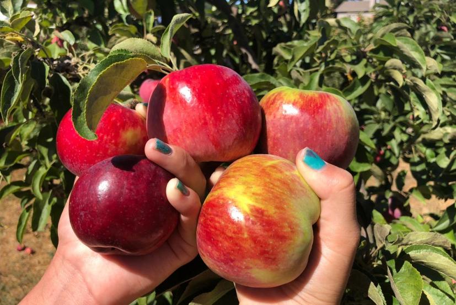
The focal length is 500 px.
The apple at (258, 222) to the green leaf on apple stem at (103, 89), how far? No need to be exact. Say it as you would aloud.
thirteen centimetres
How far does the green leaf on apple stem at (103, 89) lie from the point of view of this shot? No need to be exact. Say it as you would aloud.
thirty-one centimetres
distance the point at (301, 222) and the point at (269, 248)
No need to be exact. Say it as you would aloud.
three centimetres
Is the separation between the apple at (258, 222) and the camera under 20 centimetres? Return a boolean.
false
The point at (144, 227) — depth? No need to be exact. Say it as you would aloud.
thirty-three centimetres
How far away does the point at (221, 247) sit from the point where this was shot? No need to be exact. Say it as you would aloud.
thirty-two centimetres
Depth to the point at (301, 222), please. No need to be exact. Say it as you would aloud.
thirty-two centimetres
